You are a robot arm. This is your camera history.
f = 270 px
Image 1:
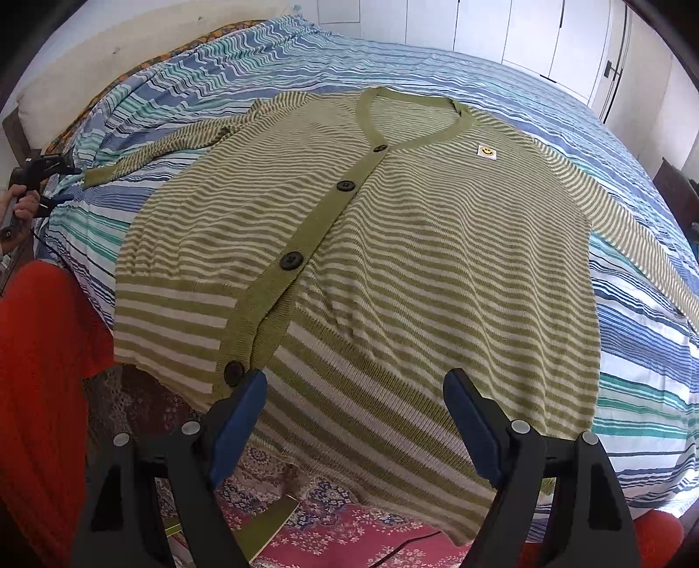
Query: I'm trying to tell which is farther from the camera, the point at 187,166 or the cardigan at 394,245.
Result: point at 187,166
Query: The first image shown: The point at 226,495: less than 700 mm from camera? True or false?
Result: true
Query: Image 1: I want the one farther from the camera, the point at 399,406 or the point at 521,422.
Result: point at 399,406
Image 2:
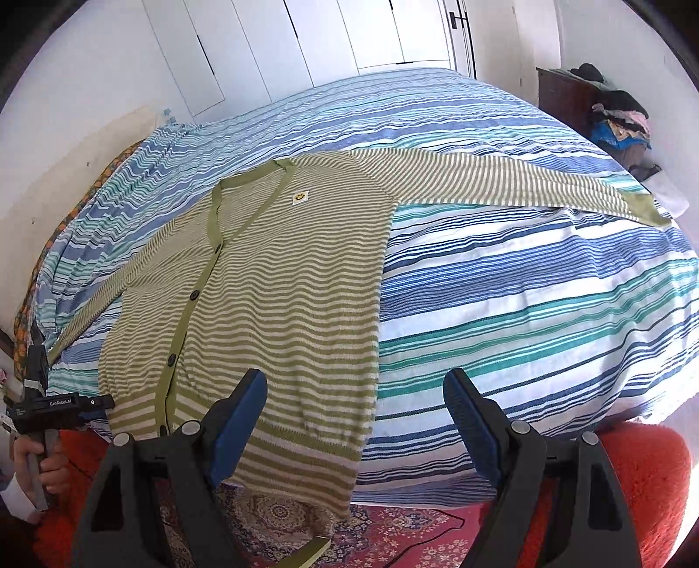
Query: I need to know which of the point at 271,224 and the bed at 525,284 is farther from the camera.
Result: point at 271,224
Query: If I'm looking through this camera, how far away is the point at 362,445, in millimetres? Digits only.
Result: 154
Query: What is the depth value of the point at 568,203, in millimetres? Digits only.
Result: 231
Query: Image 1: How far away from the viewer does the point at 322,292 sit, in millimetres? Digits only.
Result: 149
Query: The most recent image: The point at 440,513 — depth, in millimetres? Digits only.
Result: 427
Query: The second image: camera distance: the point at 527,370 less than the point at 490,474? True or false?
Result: false
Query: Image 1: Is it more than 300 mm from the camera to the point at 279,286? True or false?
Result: false
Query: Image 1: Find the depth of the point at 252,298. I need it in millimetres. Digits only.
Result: 153
